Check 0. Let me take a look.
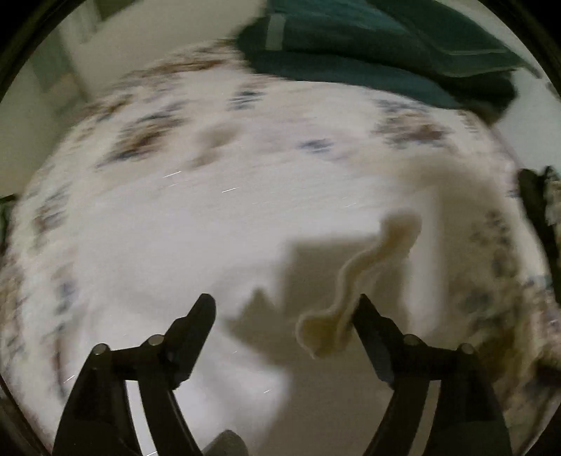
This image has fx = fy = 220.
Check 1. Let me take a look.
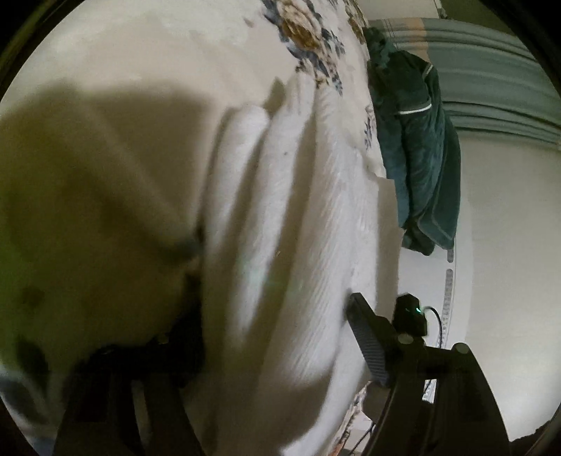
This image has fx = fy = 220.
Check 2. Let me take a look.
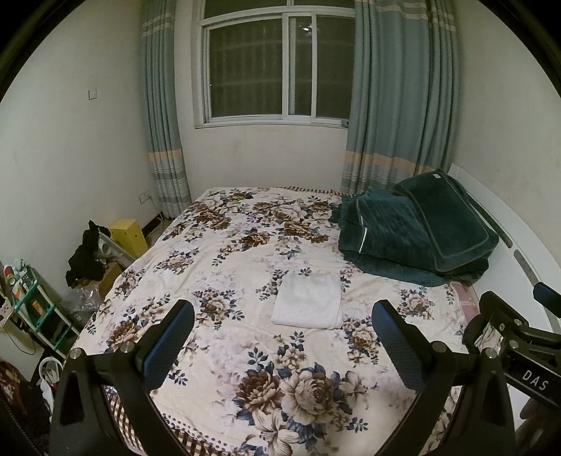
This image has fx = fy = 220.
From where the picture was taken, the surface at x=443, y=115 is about 110.6 cm away.
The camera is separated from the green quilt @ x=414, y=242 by 87.1 cm.
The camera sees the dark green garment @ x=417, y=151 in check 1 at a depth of 47.8 cm.
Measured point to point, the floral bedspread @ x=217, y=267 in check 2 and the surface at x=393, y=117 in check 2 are 155.0 cm apart.
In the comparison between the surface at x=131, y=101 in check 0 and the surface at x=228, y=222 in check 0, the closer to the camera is the surface at x=228, y=222 in check 0.
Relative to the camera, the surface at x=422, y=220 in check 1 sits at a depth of 67.0 cm.
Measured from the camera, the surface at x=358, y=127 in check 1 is 29.0 cm away.
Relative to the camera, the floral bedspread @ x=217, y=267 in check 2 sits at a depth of 96.5 cm.
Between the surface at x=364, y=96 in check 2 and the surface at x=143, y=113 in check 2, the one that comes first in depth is the surface at x=364, y=96 in check 2.
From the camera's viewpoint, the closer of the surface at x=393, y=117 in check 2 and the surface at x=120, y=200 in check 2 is the surface at x=393, y=117 in check 2.
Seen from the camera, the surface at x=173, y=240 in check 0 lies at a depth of 24.9 cm.
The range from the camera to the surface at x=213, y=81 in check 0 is 46.4 cm.
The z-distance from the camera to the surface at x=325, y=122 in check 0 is 34.9 cm.
